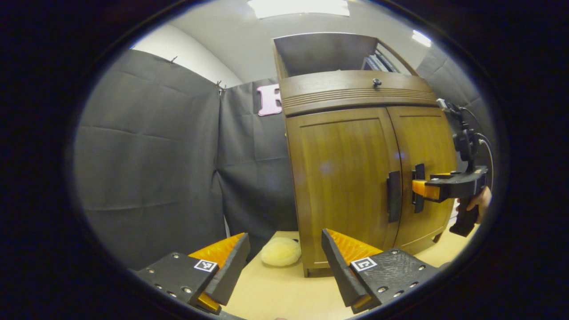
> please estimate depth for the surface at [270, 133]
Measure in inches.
Depth: 24.6 in.
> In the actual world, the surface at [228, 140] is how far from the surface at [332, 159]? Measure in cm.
About 53.5 cm apart.
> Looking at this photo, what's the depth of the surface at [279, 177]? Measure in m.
Its depth is about 0.622 m.
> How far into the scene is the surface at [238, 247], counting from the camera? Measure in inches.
Depth: 3.6 in.
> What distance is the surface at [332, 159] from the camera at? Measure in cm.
Roughly 26.0 cm from the viewpoint.
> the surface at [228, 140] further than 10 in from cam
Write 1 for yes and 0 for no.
1
